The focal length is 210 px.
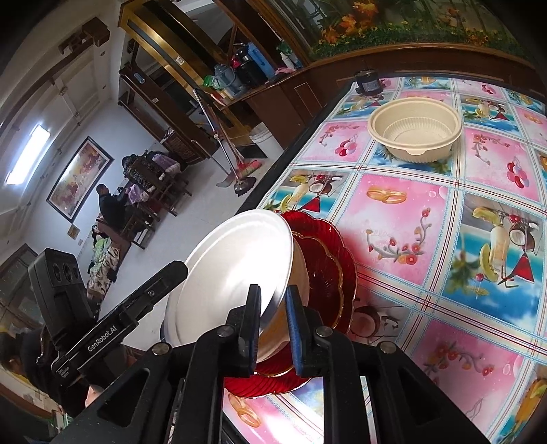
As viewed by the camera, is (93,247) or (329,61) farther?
(93,247)

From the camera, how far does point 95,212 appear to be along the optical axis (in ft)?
11.423

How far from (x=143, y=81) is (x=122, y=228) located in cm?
255.9

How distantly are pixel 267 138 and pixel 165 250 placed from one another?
5.929 feet

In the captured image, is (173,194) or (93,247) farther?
(93,247)

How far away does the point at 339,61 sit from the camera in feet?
2.887

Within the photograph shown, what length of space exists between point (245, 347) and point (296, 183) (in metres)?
0.307

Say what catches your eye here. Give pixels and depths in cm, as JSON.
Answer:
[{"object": "white plate", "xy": [239, 269], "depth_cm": 20.4}, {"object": "tan plate", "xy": [303, 273], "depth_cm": 14.4}, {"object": "beige bowl", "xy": [415, 133], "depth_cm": 24.6}, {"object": "table", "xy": [427, 212], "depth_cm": 18.6}, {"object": "red plates", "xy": [333, 269], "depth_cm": 19.1}]

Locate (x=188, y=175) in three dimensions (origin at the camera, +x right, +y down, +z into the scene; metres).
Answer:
(-1.539, -1.134, 3.652)

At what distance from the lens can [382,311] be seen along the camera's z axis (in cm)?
16.6

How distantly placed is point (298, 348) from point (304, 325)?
1.2 centimetres

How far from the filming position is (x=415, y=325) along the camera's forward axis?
14.0 cm

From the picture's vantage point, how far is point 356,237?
0.227 meters

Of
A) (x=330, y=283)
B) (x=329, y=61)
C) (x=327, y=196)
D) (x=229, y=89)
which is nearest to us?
(x=330, y=283)

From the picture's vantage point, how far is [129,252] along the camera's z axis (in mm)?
3514

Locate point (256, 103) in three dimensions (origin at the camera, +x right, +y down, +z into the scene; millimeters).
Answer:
(-108, -1054, 1433)

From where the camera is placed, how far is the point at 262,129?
6.028 feet

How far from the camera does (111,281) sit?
333.5 centimetres
